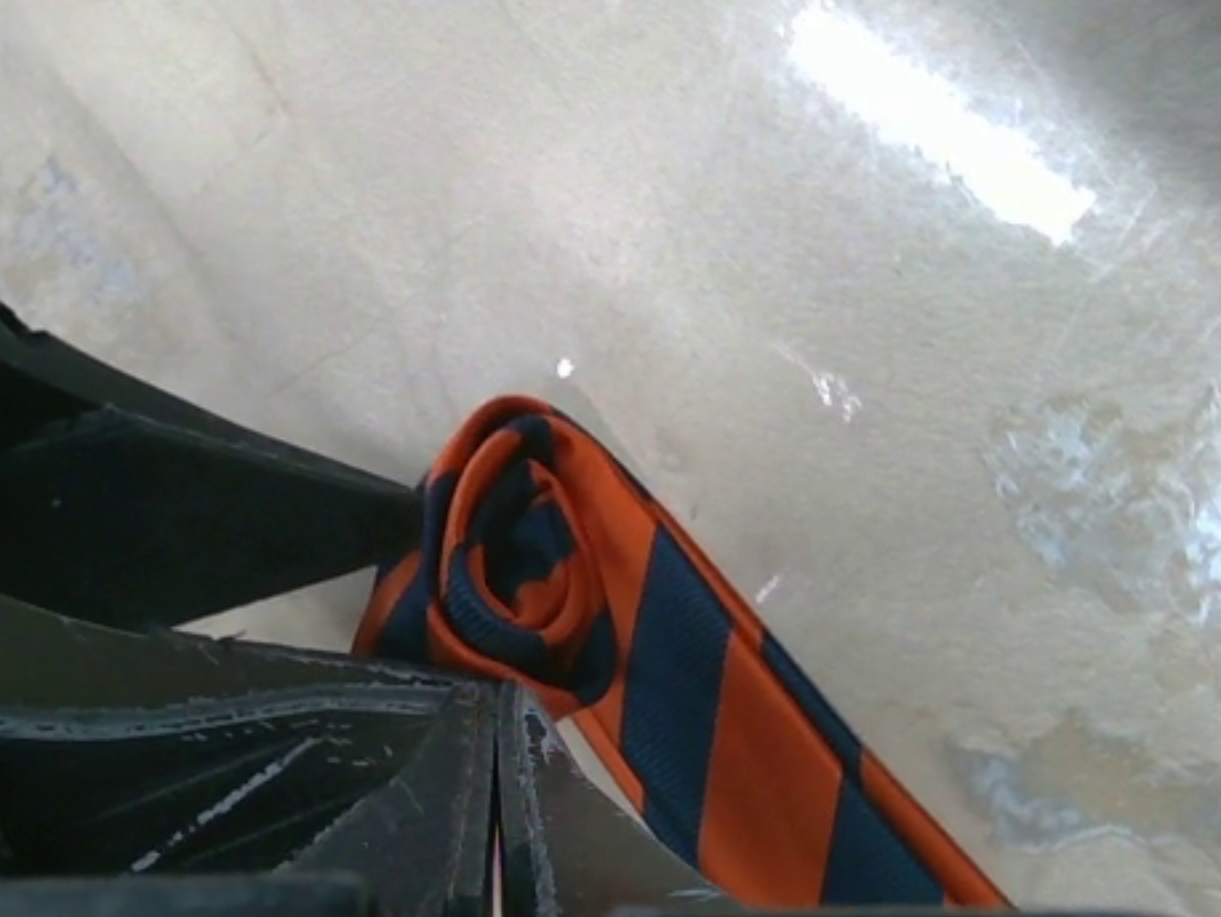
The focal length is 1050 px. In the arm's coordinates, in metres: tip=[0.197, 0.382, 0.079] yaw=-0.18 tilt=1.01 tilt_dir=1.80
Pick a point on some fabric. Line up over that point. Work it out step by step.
Fabric: pixel (553, 579)
Spot straight below the gripper: (658, 680)
Offset right in the image: about -0.018 m
Offset up in the image: about 0.019 m
Image right, in the arm's axes = (cos(yaw), sin(yaw)) = (cos(-0.18), sin(-0.18)) = (0.984, -0.179)
Image up, in the arm's axes = (-sin(yaw), cos(yaw)) = (0.179, 0.984)
Move = offset right * image right + offset up * image up = -0.018 * (0.984, -0.179) + 0.019 * (0.179, 0.984) = (-0.014, 0.022) m
New position = tip + move = (0.197, 0.382) + (-0.014, 0.022) = (0.183, 0.404) m
Distance to move = sqrt((-0.014)^2 + 0.022^2) = 0.026 m
Already lined up (within 0.02 m)? 0.026 >= 0.02, so no
